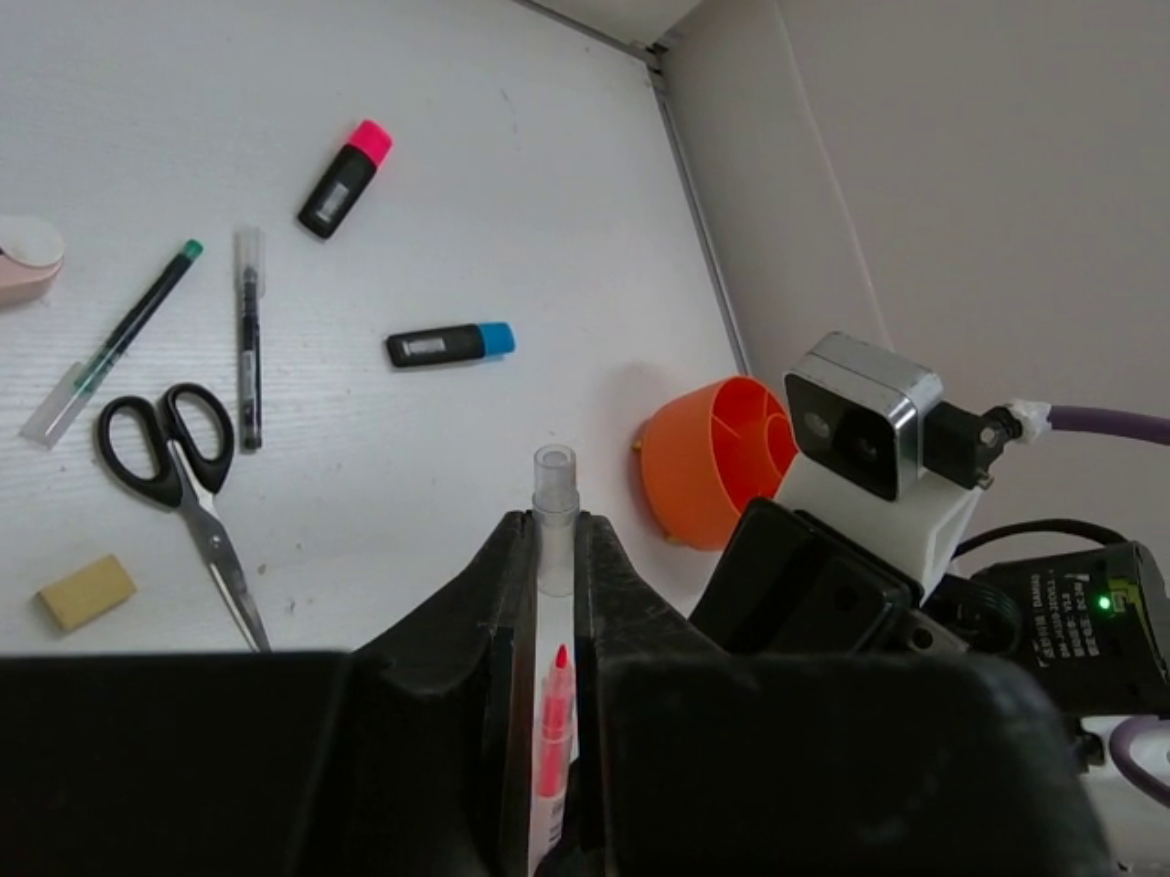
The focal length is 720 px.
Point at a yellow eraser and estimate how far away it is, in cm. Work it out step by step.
Location: (85, 592)
Edge pixels: (74, 573), (97, 618)
Size in pixels = sqrt((97 - 74)^2 + (618 - 573)^2) = 51 px
True size ≈ 2.3 cm
Distance from the camera = focal length * true size / size in pixels = 720 * 2.3 / 51 = 32.5 cm
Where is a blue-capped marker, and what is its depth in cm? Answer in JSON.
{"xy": [448, 346], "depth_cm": 50.9}
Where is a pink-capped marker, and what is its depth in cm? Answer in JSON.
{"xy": [344, 178], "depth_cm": 48.2}
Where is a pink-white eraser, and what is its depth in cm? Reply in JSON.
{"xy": [28, 256], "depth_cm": 33.2}
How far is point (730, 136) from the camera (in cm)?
86.8
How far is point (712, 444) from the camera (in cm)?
61.4
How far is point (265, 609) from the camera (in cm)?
39.0
